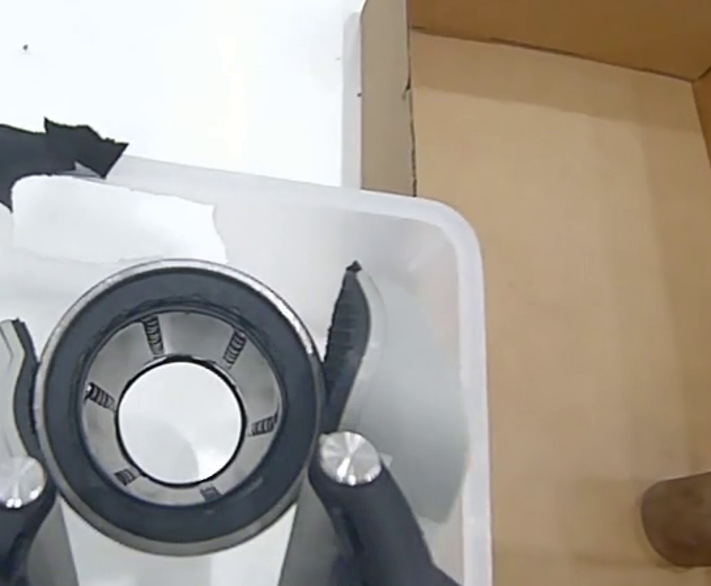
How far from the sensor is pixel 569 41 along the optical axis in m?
0.383

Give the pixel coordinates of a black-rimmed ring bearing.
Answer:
[64, 432]

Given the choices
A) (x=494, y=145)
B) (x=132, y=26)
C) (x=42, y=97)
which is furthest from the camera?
(x=494, y=145)

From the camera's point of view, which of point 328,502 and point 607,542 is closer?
point 328,502

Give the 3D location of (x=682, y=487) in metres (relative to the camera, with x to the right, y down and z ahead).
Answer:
(0.136, 0.082, 0.288)

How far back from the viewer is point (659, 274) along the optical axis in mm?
354

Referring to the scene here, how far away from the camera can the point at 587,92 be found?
0.388m

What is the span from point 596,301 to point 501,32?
0.159m

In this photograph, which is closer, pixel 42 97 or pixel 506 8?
pixel 42 97

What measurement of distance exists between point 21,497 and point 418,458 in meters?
0.061

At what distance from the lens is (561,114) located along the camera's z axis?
1.234ft

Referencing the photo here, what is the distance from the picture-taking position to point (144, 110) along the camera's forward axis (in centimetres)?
30.3

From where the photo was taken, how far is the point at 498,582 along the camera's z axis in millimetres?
267

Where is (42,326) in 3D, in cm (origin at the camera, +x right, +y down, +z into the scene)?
(-13.1, 1.3, 24.4)

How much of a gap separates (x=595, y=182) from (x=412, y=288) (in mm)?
184

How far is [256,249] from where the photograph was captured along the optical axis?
22.1cm

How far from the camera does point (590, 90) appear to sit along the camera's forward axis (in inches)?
15.33

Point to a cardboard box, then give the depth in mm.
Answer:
(565, 206), 352 mm

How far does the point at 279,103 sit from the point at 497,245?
131mm
